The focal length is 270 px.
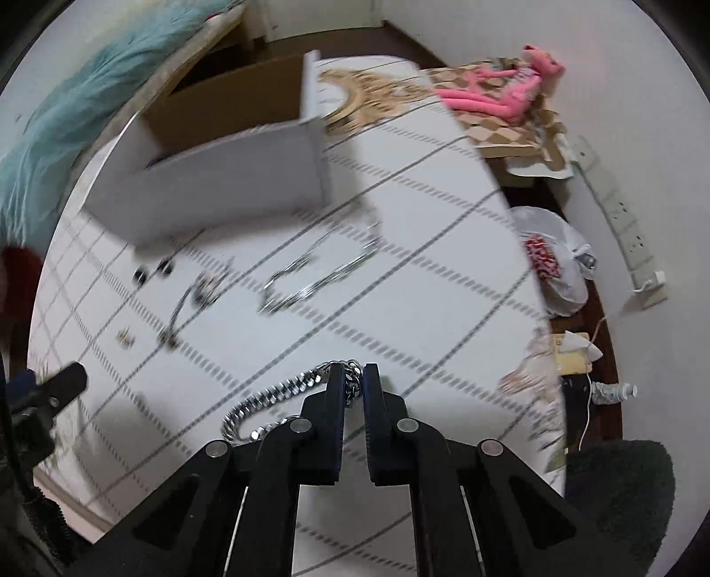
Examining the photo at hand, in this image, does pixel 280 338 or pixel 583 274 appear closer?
pixel 280 338

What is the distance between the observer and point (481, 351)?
5.42 inches

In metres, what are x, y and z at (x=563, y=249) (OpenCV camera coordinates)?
(0.443, -0.110, 0.443)

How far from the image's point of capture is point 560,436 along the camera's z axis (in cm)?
11.5

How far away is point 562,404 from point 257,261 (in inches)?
8.34

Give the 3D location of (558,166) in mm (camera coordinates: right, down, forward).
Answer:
(521, -344, 486)

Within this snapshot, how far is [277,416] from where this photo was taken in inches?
5.18

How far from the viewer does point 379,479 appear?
0.063 m

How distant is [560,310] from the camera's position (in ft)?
1.765

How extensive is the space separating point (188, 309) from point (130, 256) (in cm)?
9.7

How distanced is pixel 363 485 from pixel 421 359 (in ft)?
0.243

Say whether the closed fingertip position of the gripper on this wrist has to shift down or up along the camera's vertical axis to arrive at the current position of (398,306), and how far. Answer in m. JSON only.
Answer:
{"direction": "up", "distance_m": 0.034}

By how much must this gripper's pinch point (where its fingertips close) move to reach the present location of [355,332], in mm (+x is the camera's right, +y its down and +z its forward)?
(0, -20, 16)

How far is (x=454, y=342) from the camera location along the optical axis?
0.141 m

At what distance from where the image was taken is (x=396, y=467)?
0.062 metres

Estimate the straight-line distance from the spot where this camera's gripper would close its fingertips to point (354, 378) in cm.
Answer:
0.2

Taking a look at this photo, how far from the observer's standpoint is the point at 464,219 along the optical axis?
0.167 metres

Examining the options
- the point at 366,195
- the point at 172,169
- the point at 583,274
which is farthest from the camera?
the point at 583,274

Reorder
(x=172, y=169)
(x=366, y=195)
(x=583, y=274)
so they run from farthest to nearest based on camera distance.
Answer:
(x=583, y=274) > (x=366, y=195) > (x=172, y=169)

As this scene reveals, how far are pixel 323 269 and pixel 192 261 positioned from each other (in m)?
0.096

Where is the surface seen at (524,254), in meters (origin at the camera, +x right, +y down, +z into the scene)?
(0.115, -0.032, 0.156)

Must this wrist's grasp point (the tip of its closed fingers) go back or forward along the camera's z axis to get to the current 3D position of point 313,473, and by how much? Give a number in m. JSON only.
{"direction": "back", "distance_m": 0.068}

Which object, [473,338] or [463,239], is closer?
[473,338]

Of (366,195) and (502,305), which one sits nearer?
(502,305)

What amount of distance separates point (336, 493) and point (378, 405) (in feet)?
0.238

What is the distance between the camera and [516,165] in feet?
1.664

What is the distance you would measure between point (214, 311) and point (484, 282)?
0.165 m
